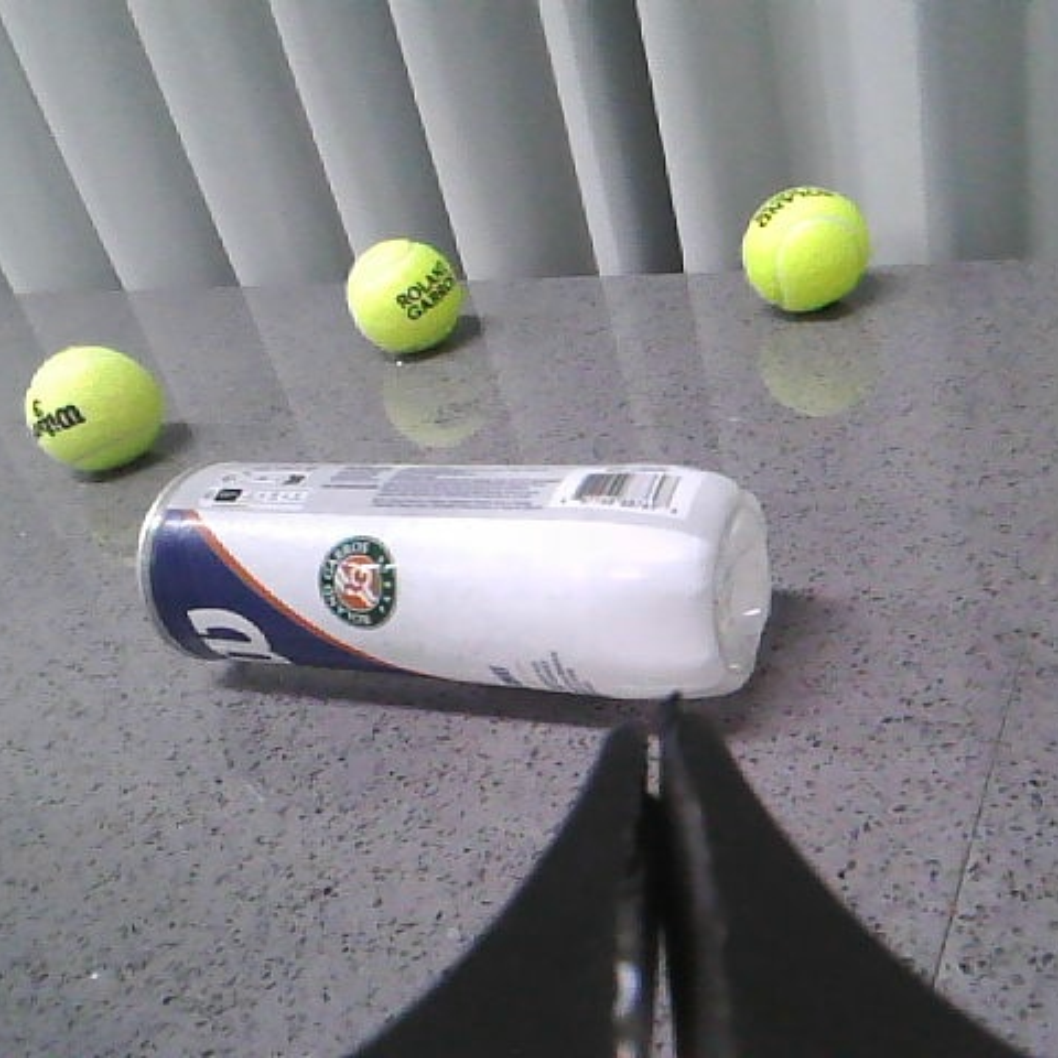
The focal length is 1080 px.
What's the minimum gripper opening that fits around the can, in mm?
69
how long is the thing, the can
I need it in mm.
216
